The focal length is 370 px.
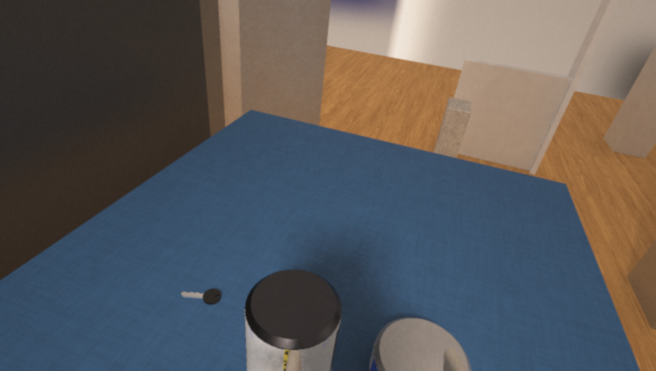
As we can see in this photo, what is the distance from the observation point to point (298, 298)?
256 mm

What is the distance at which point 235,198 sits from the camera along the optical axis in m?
0.55

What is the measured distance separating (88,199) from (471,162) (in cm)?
67.9

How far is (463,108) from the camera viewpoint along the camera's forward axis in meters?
1.30

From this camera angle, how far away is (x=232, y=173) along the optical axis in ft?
1.97

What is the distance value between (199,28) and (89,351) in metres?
0.64

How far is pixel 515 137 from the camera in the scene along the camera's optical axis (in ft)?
7.48

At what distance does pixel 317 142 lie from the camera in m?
0.72

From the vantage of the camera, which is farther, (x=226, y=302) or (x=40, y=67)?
(x=40, y=67)

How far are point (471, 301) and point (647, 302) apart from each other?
151.5cm

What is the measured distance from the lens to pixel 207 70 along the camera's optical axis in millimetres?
2041

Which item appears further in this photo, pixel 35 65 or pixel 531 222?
pixel 531 222

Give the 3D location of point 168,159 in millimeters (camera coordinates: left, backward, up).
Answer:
(334, -780, 54)

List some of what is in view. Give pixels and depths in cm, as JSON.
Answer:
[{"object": "key", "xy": [206, 296], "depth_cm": 39.3}, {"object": "can", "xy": [292, 321], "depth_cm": 24.0}]

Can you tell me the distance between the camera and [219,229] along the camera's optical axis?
0.49 meters

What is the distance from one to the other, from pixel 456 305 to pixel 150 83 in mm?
622

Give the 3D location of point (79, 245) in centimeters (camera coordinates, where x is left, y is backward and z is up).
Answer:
(29.3, -43.9, -7.1)

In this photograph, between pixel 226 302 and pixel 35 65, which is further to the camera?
pixel 35 65
